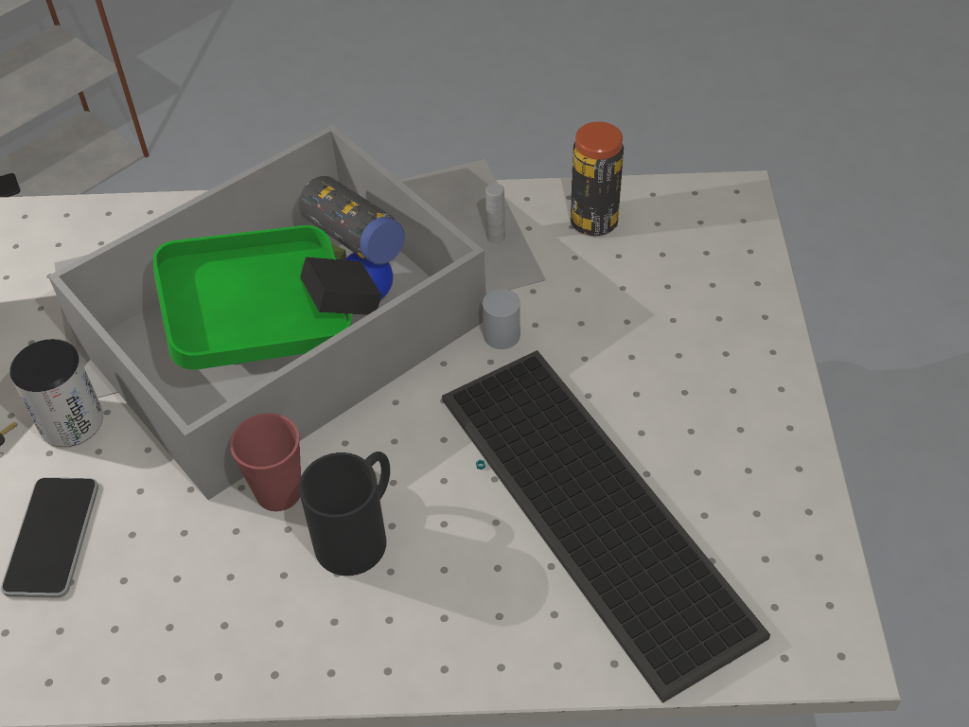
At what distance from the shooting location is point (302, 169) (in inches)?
61.78

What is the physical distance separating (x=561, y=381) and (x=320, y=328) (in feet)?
0.933

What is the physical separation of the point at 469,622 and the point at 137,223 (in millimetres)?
740

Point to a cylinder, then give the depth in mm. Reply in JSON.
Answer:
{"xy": [502, 318], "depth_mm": 1439}

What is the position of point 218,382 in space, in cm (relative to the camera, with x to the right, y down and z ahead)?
(-31.4, 2.3, 145.6)

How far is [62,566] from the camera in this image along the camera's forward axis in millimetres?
1298

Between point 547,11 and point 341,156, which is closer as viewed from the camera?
point 341,156

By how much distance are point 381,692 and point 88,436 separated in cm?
46.7

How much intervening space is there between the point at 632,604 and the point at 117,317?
72.0cm

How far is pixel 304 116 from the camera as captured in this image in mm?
2976

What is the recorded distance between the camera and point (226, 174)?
2.851 meters

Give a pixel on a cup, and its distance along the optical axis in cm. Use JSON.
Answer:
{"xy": [268, 449], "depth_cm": 134.2}

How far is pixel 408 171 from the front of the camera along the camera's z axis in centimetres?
284.1

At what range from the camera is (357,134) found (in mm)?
2929

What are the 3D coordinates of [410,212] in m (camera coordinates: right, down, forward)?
(-0.090, -0.184, 1.502)

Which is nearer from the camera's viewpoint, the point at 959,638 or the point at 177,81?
the point at 959,638

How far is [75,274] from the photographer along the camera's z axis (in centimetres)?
142.6

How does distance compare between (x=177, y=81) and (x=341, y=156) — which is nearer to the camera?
(x=341, y=156)

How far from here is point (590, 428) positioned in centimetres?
138.4
